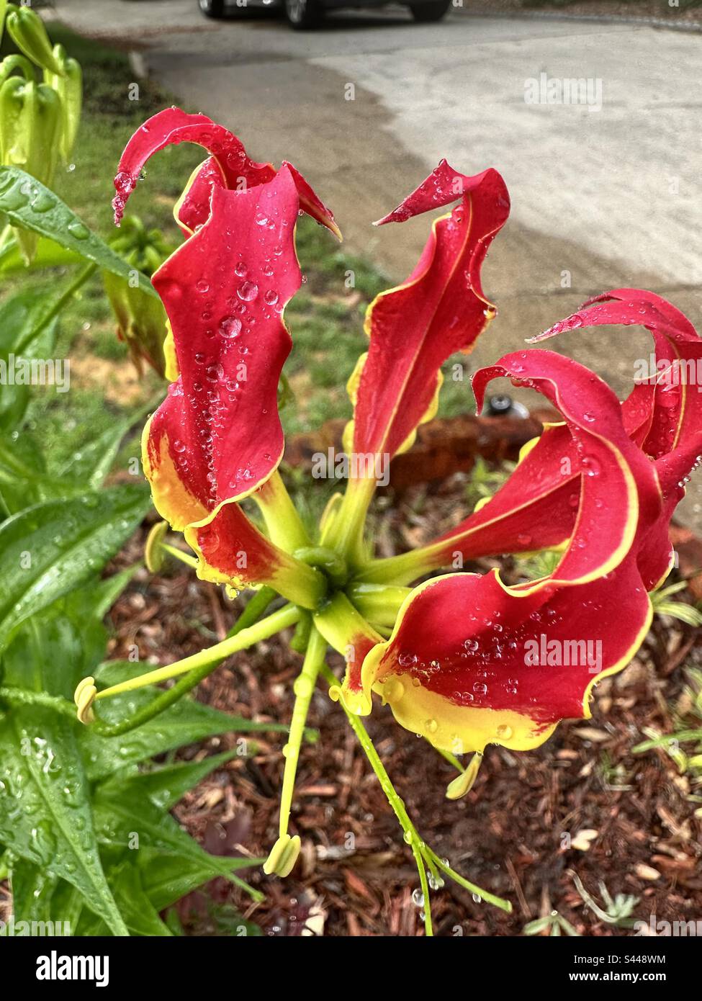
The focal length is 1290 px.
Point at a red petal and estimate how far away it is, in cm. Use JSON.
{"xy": [230, 343], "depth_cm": 22.4}
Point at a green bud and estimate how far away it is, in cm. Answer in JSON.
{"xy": [67, 97], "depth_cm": 32.4}
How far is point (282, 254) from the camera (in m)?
0.217
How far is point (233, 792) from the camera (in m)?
0.476
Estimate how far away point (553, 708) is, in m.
0.230
